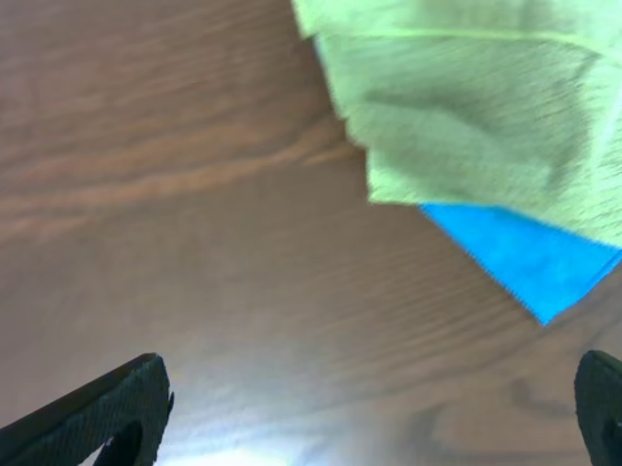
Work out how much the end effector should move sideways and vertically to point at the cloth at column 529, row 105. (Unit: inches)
right by 4.1 / up by 1.3

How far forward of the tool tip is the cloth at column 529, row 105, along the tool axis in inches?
8.1

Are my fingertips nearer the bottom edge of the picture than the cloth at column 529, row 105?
yes

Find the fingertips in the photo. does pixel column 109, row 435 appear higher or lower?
lower

